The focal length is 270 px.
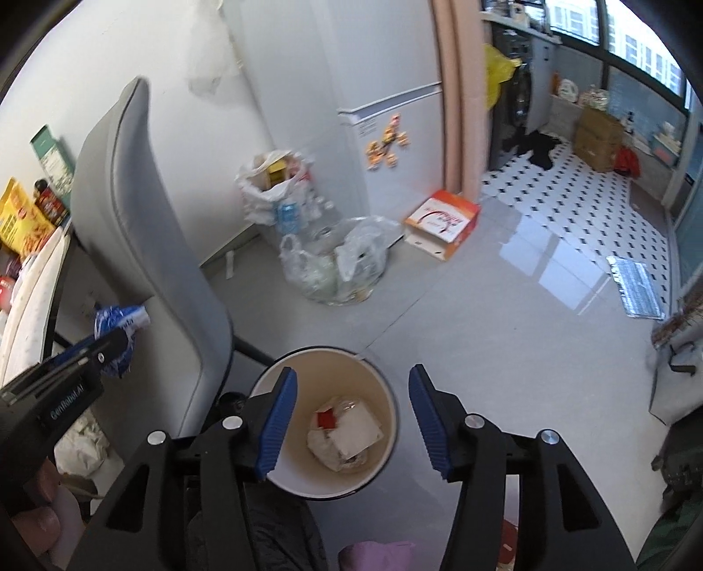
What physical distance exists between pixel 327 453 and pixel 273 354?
452 mm

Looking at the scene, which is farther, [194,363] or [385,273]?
[385,273]

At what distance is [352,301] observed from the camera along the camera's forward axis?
0.957m

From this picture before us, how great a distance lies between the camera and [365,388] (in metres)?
0.487

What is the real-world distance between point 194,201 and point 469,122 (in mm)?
1131

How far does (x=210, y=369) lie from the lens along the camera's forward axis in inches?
16.99

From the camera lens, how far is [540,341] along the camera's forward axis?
73.9 cm

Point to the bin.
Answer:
[387,422]

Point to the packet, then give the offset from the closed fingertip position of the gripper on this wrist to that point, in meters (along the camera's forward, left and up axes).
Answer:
[119, 321], offset (0.011, 0.167, 0.022)

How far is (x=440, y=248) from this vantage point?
0.980 meters

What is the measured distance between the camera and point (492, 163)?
1206mm

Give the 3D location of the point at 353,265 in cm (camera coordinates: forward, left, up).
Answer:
(77.9, -0.6, 10.3)

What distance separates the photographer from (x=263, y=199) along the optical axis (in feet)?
2.666

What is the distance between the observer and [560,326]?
744 mm

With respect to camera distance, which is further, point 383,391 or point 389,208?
point 389,208

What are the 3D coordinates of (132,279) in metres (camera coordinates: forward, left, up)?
(0.513, 0.548, 0.056)

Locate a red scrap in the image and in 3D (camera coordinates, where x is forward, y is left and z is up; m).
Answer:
(326, 419), at (0.559, 0.056, -0.262)

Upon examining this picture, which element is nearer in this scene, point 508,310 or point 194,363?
point 194,363

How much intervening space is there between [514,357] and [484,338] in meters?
0.122

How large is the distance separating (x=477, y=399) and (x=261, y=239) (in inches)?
44.94
